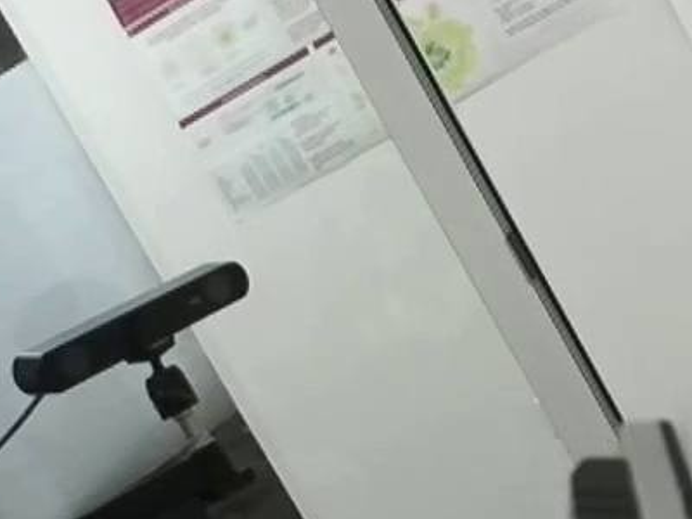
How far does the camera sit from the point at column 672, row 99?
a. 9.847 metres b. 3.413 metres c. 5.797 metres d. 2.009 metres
b
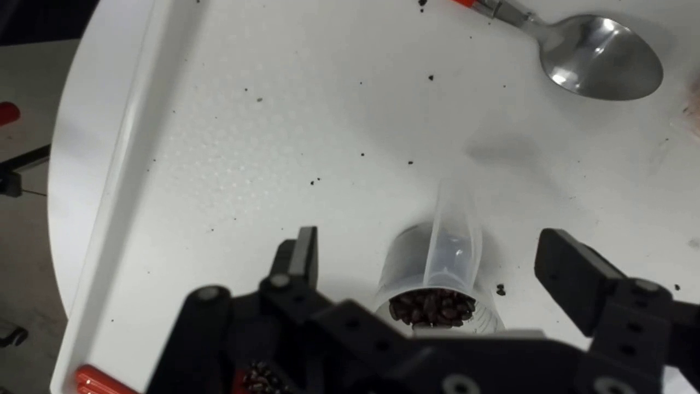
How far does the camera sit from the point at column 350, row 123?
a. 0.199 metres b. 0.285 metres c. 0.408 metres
b
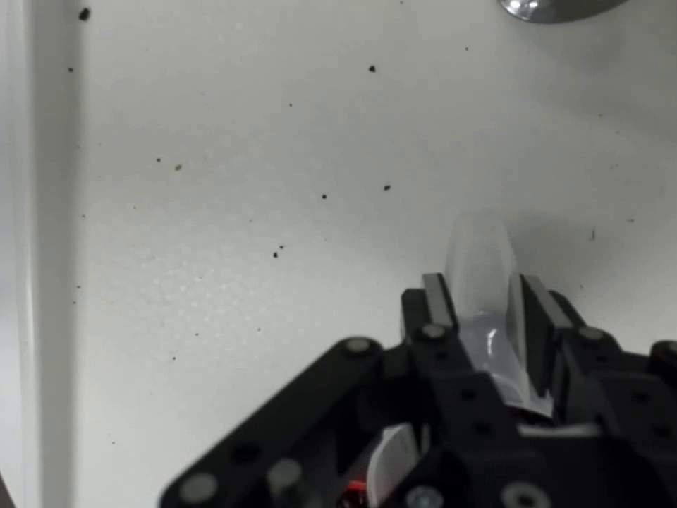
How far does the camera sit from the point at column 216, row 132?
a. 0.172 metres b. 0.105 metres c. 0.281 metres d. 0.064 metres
c
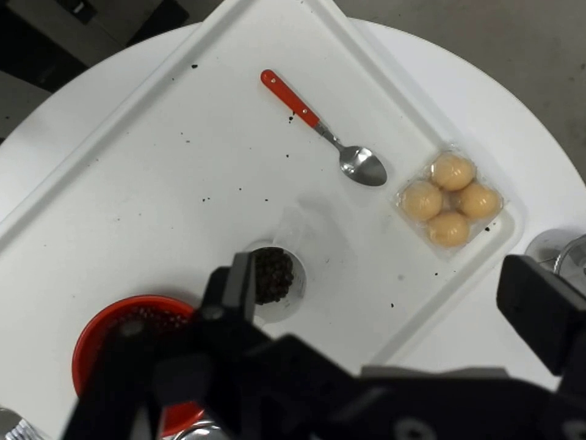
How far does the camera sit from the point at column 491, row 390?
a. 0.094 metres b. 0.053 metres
a
